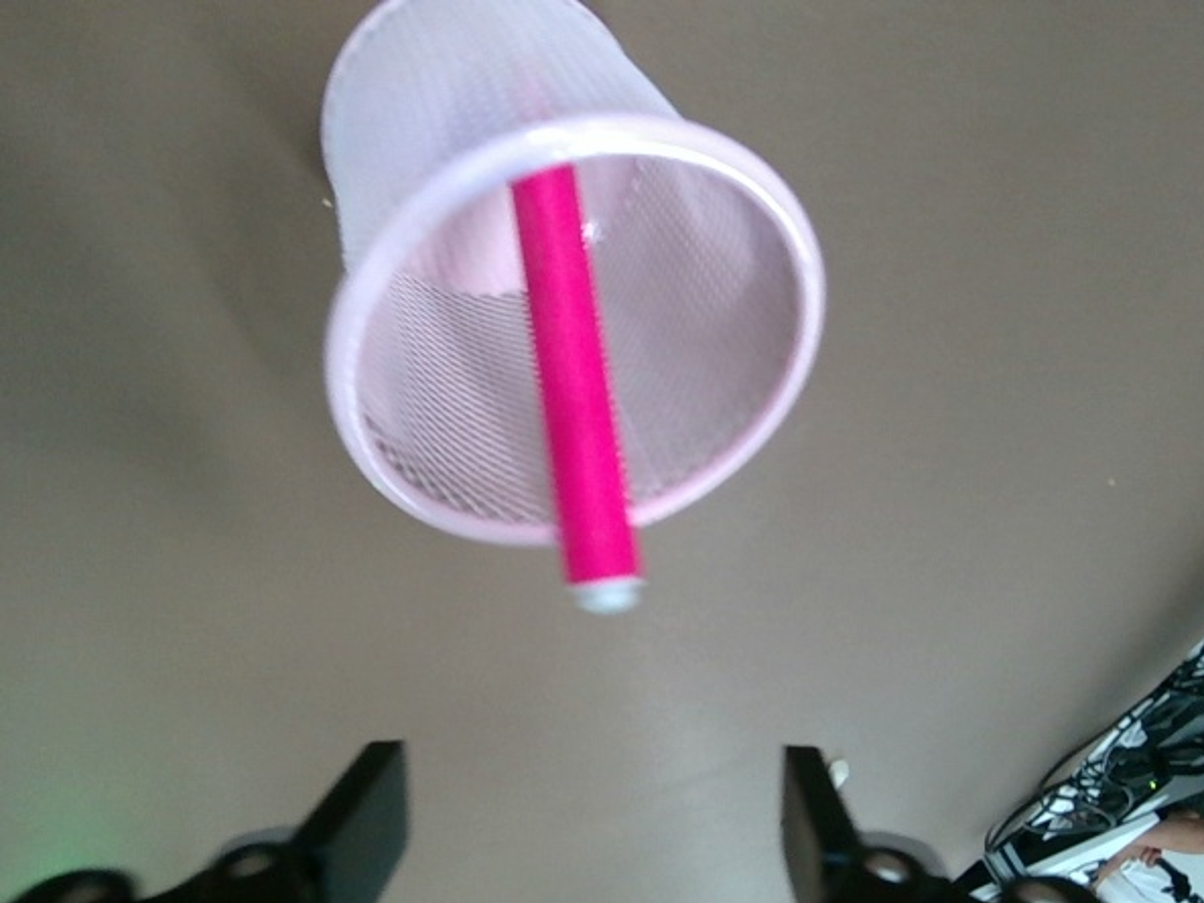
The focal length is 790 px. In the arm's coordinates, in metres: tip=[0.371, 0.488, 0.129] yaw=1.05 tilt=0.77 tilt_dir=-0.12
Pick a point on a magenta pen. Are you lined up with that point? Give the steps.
Magenta pen: pixel (573, 406)
Spot straight below the gripper: (464, 387)
Offset right in the image ≈ 0.012 m
Offset up in the image ≈ 0.066 m (as if seen from straight overhead; perspective puts the point's pixel below the landing spot)
Image right, in the arm's axes = (cos(yaw), sin(yaw)) = (cos(1.05), sin(1.05)) = (0.498, 0.867)
Image up, in the arm's axes = (-sin(yaw), cos(yaw)) = (-0.867, 0.498)
Move = offset right · image right + offset up · image up = 0.012 · (0.498, 0.867) + 0.066 · (-0.867, 0.498) = (-0.051, 0.043) m
Goal = tip + move = (0.371, 0.488) + (-0.051, 0.043) = (0.320, 0.531) m
Distance to move = √((-0.051)² + 0.043²) = 0.067 m
Lined up (within 0.02 m)? 0.067 ≥ 0.02, so no
